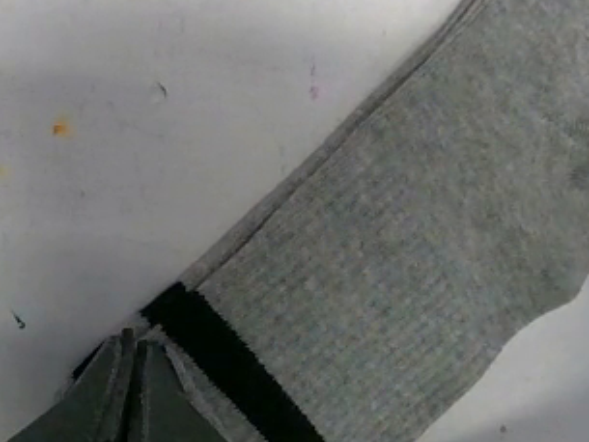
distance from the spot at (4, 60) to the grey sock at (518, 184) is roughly 13.1 cm
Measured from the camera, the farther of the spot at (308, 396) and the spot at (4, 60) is the spot at (308, 396).
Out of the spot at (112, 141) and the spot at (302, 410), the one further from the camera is the spot at (302, 410).
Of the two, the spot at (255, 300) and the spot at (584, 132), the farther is the spot at (584, 132).
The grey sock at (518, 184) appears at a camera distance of 20.4 cm.
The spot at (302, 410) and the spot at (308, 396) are 0.3 cm apart.
